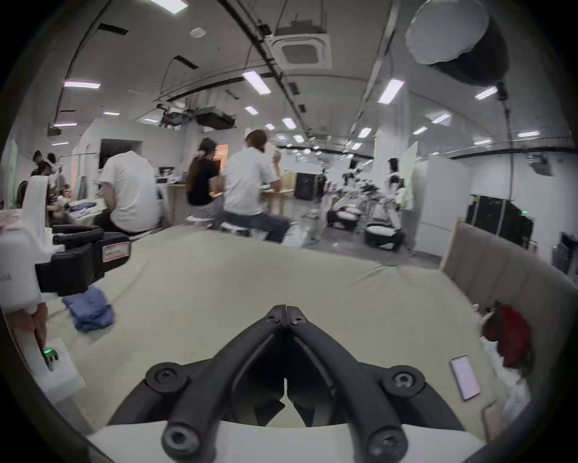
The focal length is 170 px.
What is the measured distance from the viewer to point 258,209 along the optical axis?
142.9 centimetres

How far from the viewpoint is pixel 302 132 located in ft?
23.596

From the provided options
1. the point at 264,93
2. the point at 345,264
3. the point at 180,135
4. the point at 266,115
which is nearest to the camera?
the point at 345,264

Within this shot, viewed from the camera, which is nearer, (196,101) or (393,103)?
(393,103)

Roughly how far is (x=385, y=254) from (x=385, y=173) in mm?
3704

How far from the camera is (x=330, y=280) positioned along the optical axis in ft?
2.337

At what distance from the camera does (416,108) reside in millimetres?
4075

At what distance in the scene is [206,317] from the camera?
41.8cm

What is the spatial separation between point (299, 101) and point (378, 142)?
4232 mm

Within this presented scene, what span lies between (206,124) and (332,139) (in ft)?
18.572

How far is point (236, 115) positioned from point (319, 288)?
8.388 m

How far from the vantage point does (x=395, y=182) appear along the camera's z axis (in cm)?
229.6

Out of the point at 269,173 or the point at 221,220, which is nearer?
the point at 269,173

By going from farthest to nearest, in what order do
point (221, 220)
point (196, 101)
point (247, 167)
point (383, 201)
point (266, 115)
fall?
point (266, 115), point (196, 101), point (383, 201), point (221, 220), point (247, 167)

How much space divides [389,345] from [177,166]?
843.0 centimetres

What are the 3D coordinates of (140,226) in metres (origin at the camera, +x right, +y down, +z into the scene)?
(-1.066, -0.037, 0.927)

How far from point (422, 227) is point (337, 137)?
6.373 meters

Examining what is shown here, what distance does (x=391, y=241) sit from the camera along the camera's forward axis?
2473mm

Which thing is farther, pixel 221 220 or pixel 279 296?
pixel 221 220

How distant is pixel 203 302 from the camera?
1.561 feet

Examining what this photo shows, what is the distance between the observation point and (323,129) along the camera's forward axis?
23.243ft

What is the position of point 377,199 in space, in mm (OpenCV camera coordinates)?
(1815, -667, 3182)

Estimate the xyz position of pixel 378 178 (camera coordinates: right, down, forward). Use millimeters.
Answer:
(2909, -1725, 4931)
